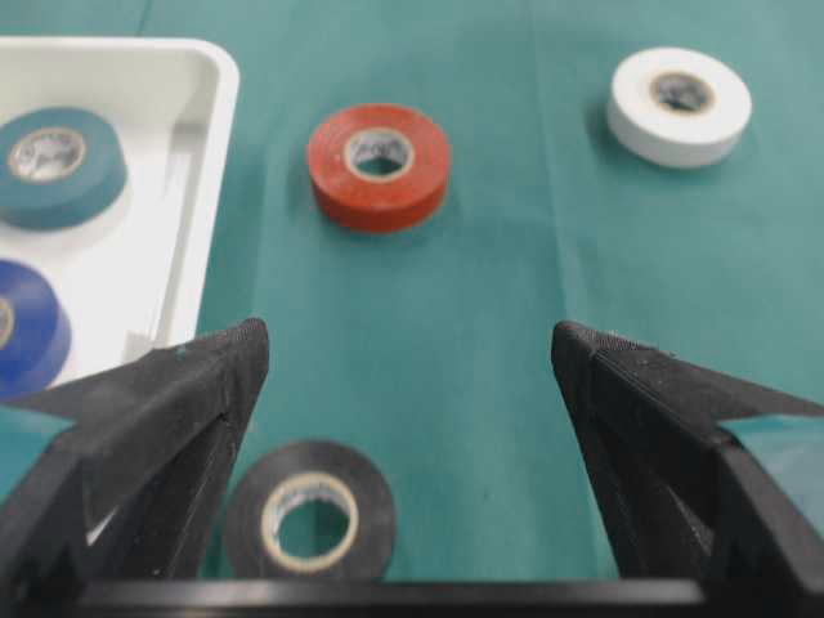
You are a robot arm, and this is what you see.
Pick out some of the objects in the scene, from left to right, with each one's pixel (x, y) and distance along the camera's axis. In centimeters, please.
blue tape roll: [59, 168]; 42.2 cm
white plastic tray: [128, 280]; 39.3 cm
black tape roll: [291, 475]; 32.3 cm
red tape roll: [374, 168]; 43.6 cm
white tape roll: [672, 107]; 45.7 cm

